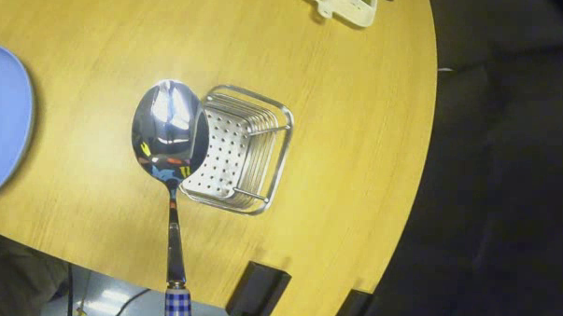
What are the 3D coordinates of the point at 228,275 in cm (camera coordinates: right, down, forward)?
(-5.7, 15.7, 33.0)

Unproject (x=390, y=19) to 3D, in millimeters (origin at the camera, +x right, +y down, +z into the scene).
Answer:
(220, -289, 474)

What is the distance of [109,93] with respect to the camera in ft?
0.929

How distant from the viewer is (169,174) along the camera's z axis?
0.563 feet

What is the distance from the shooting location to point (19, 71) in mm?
224

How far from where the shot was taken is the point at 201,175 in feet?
1.040

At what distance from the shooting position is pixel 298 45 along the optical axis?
0.382 metres

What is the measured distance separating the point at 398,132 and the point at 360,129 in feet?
0.254

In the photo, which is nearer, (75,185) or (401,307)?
(75,185)

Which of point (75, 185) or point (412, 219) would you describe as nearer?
point (75, 185)

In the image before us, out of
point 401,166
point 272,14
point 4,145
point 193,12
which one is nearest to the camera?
point 4,145

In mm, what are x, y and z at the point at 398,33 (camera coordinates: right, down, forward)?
(227, -257, 475)

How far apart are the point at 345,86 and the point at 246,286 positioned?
1.054 feet

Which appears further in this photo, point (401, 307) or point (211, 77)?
point (401, 307)

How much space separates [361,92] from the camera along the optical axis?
42.0 cm

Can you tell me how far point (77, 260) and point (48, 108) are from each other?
198mm

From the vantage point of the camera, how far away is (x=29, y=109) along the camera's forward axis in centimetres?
22.4

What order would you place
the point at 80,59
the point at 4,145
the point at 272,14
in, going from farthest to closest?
the point at 272,14 → the point at 80,59 → the point at 4,145

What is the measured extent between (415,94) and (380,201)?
8.47 inches

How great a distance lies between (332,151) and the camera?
393 millimetres

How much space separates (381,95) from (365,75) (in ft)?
0.130

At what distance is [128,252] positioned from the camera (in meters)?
0.281

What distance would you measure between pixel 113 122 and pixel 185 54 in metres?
0.121
